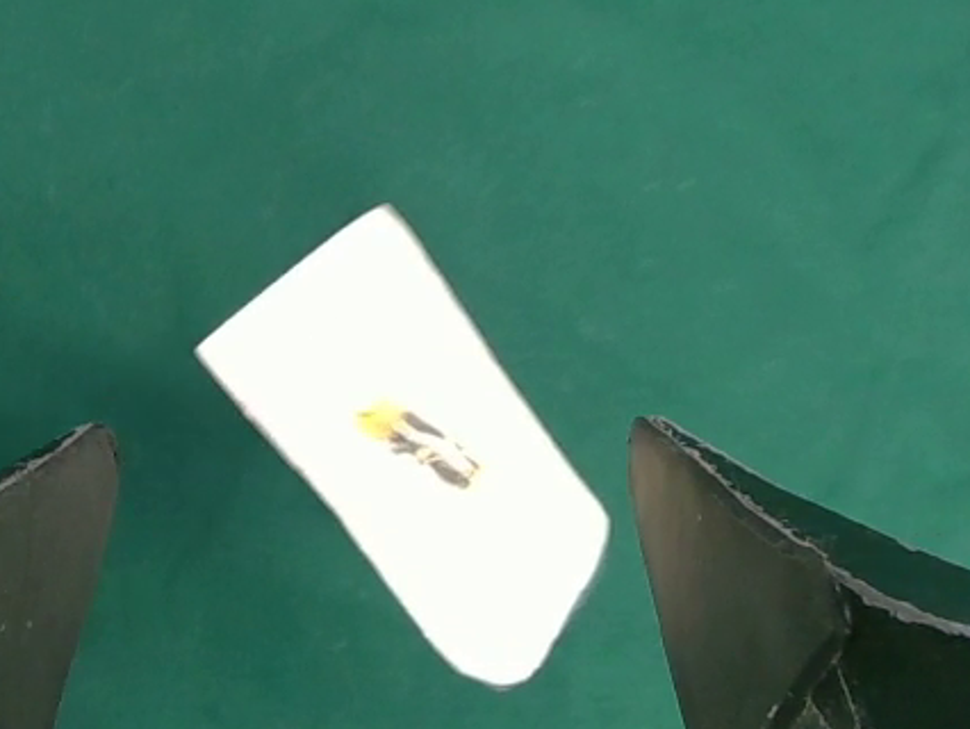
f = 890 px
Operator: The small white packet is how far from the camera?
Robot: About 20.7 cm.
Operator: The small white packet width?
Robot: About 5.4 cm.
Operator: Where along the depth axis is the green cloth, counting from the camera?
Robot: About 25.7 cm.
